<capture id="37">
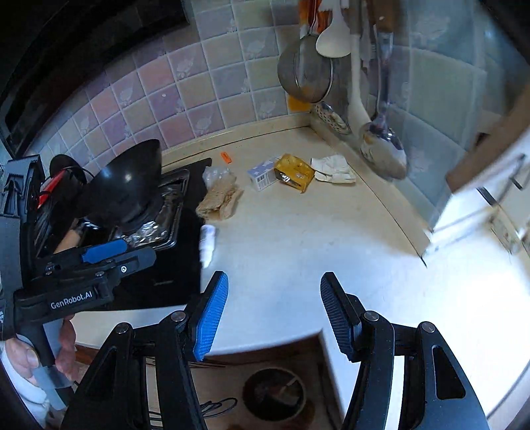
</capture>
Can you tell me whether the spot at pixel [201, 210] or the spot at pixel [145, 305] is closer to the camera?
the spot at pixel [145, 305]
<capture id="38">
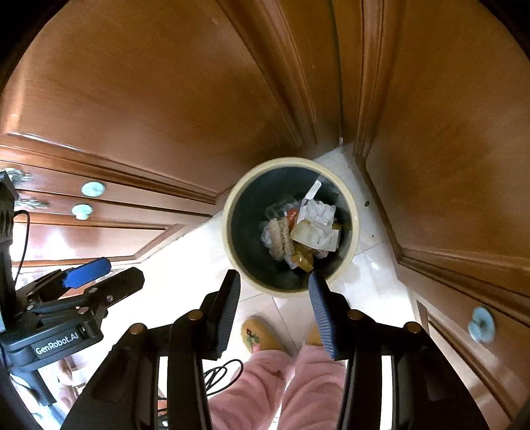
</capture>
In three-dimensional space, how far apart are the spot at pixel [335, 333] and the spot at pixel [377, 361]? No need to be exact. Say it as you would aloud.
two centimetres
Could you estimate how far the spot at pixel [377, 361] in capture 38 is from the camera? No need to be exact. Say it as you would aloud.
five centimetres
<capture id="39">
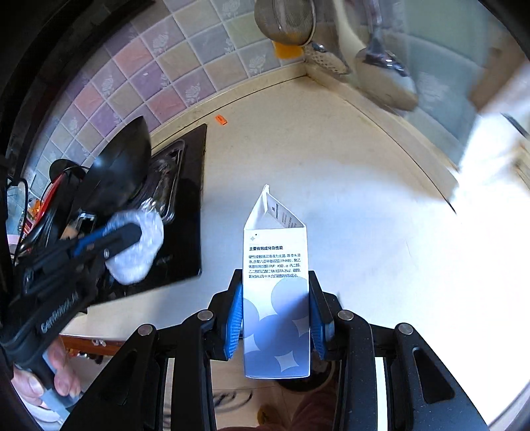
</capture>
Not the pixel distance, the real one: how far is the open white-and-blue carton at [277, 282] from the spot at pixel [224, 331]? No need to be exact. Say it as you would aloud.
four centimetres
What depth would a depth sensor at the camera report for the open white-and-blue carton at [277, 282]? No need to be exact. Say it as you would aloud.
nine centimetres
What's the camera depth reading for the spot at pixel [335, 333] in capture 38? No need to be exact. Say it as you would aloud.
seven centimetres
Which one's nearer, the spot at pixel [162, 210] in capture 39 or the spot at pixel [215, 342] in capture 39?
the spot at pixel [215, 342] in capture 39
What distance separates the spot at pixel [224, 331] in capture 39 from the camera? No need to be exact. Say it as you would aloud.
seven centimetres
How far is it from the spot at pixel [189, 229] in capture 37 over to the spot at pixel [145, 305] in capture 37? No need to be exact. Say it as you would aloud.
seventeen centimetres
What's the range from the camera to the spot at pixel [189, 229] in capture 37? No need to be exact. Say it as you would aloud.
thirty-eight centimetres
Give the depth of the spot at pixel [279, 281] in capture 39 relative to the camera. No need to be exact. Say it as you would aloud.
nine centimetres
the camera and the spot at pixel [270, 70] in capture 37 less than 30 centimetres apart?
no
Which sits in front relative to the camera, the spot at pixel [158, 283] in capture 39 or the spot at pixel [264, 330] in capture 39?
the spot at pixel [264, 330] in capture 39
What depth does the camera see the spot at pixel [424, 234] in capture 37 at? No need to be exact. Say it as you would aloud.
twenty-six centimetres
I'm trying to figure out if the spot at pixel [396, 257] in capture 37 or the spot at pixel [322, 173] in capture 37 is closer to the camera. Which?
the spot at pixel [396, 257] in capture 37
